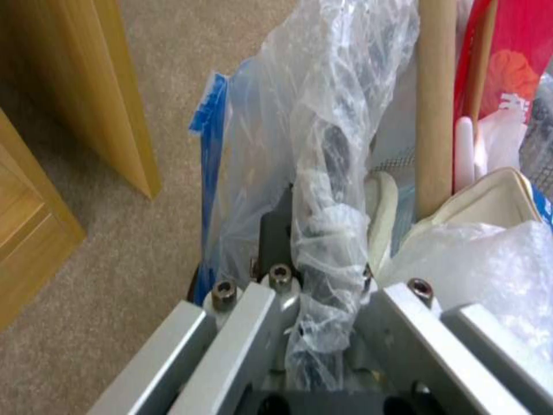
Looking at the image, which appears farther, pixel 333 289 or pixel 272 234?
pixel 272 234

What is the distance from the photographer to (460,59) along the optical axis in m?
0.129

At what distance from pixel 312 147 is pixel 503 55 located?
10.9 cm

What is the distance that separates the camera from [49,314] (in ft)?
1.237

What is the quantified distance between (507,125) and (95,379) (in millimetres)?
455

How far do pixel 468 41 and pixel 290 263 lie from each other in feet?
0.364

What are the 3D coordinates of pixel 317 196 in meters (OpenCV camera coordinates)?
(0.014, -0.003, 0.091)

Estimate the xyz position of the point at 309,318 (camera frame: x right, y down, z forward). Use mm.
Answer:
(11, 27, 91)

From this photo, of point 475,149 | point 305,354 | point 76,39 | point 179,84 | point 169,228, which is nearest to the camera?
point 305,354

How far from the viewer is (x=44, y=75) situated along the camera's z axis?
42.0cm

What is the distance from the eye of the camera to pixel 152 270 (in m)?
0.426

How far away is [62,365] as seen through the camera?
356mm

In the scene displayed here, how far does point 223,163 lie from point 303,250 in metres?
0.084

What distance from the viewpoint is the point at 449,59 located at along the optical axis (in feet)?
0.385

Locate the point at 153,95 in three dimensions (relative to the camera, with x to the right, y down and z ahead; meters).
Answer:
(-0.245, -0.171, 0.568)

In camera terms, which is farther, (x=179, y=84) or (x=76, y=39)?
(x=179, y=84)

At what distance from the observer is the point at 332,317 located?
0.091 metres

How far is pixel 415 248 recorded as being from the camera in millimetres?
130

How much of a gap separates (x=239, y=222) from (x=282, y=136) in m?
0.046

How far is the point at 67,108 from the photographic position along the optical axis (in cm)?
44.1

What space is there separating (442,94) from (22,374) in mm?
486

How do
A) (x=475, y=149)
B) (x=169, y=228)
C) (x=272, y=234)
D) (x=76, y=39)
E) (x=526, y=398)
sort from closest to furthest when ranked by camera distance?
(x=526, y=398) → (x=272, y=234) → (x=475, y=149) → (x=76, y=39) → (x=169, y=228)

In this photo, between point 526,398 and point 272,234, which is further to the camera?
point 272,234
